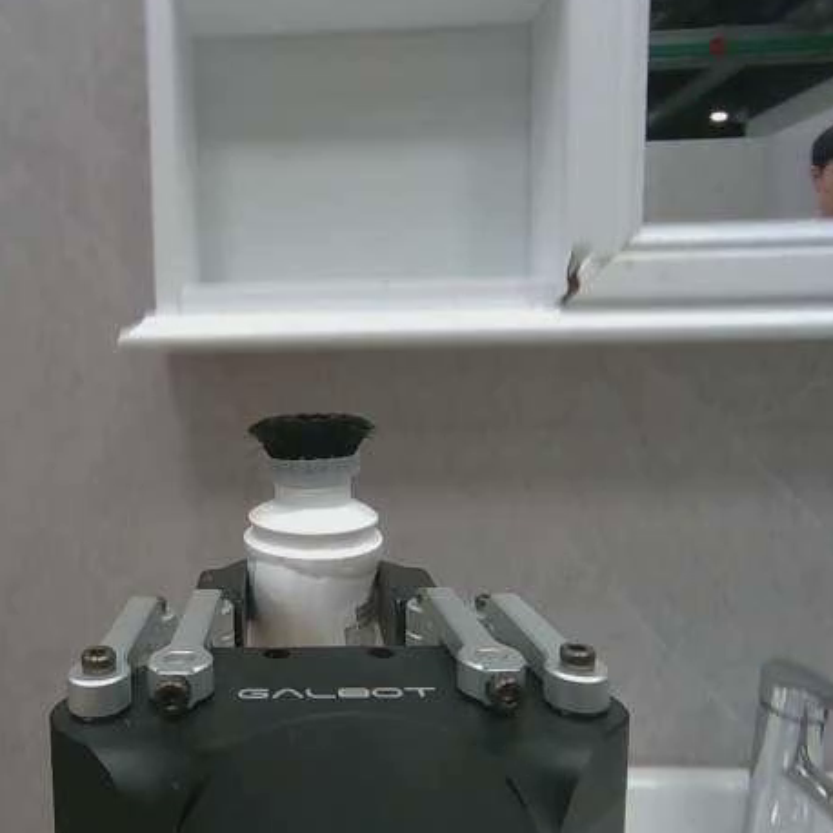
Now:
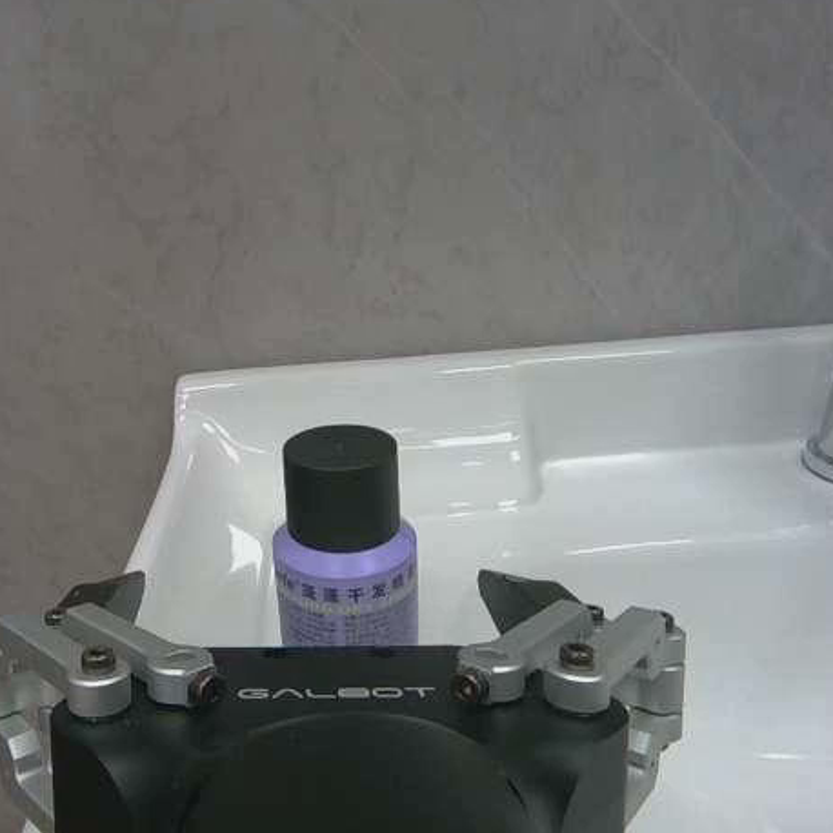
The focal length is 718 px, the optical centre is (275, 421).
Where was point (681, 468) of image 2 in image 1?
out of view
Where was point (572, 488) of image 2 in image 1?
out of view
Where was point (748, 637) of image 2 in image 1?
out of view
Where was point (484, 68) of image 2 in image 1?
[487, 580]
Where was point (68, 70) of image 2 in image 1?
[213, 556]
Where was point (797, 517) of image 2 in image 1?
out of view
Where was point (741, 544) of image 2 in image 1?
out of view
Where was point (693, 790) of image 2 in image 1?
out of view
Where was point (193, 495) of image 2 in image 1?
out of view
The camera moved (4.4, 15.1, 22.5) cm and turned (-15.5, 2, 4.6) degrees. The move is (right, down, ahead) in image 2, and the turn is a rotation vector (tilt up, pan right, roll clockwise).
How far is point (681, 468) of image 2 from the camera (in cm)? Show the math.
Same point in image 1: out of view, so can't triangulate
Depth ≈ 42.9 cm
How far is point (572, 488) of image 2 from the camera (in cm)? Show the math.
Same point in image 1: out of view, so can't triangulate
Depth ≈ 42.3 cm
